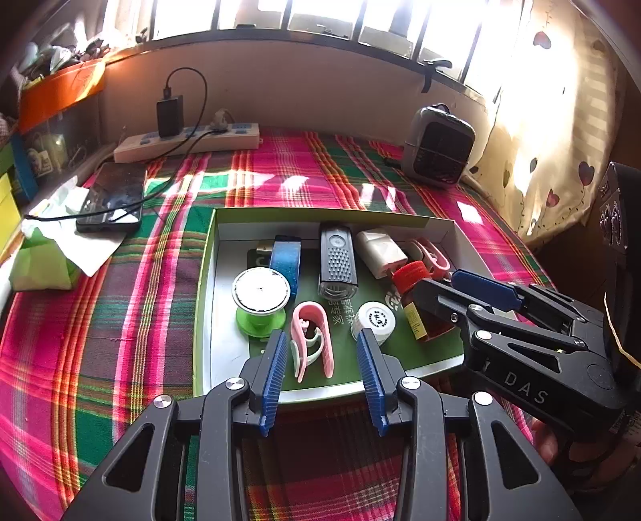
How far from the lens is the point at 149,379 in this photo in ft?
0.388

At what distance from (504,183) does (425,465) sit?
2.242 ft

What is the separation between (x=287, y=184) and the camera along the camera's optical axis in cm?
27.9

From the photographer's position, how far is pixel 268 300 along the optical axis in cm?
13.6

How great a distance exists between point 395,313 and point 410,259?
0.230 feet

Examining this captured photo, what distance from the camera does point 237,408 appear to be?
70 mm

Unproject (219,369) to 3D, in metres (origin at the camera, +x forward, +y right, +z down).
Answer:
(0.133, -0.061, 0.059)

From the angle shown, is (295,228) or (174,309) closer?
(174,309)

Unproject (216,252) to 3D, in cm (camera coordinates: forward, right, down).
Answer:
(18.4, -8.2, -1.6)

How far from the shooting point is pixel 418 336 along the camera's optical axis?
0.159 meters

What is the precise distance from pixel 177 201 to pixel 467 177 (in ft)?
1.814

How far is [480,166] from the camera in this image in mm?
509

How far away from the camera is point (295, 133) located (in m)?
0.430

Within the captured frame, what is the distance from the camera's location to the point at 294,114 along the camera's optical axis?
428 mm

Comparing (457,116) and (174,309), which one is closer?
(174,309)

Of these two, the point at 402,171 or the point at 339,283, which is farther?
the point at 402,171

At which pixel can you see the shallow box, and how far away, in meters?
(321, 215), 0.206 meters

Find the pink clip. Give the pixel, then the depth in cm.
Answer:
[310, 341], 14.5 cm

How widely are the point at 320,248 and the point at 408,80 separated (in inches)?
18.87
